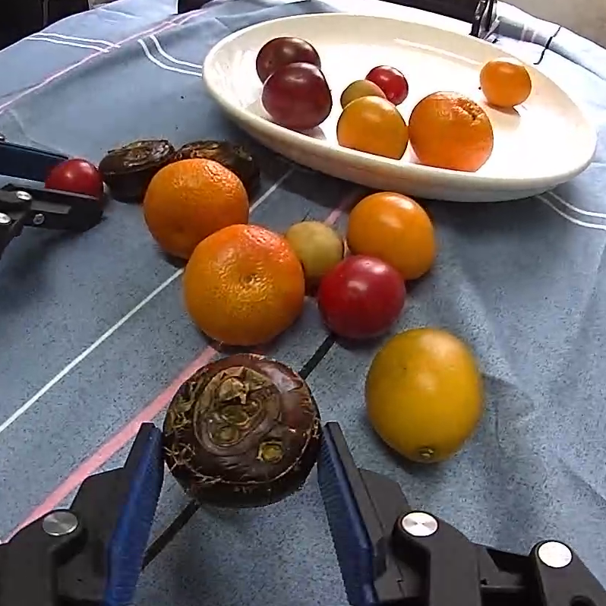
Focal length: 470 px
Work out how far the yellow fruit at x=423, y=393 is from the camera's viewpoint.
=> 12.3 cm
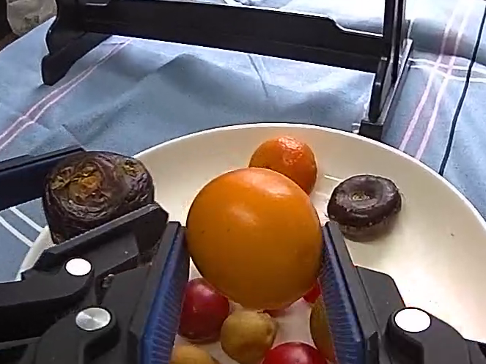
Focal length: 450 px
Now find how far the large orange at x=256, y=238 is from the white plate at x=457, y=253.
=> 16.4 cm
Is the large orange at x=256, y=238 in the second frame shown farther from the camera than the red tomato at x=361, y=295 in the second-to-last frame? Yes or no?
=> No
